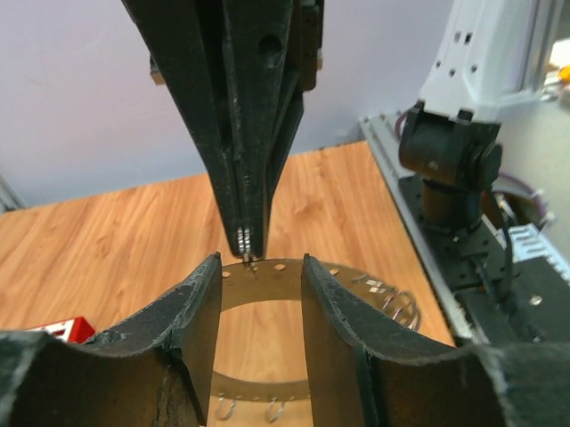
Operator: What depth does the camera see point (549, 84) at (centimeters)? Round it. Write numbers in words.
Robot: Sixty-eight centimetres
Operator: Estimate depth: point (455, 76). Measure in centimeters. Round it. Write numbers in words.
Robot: Thirty-six centimetres
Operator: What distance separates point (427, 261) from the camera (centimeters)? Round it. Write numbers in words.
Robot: Forty-three centimetres
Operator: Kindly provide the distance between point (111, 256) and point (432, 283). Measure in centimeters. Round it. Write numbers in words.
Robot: Forty-three centimetres
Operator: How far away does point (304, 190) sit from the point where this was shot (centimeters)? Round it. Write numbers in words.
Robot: Fifty-eight centimetres
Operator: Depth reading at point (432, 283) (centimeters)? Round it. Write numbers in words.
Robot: Forty-one centimetres
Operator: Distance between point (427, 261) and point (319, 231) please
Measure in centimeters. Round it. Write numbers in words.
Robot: Fourteen centimetres
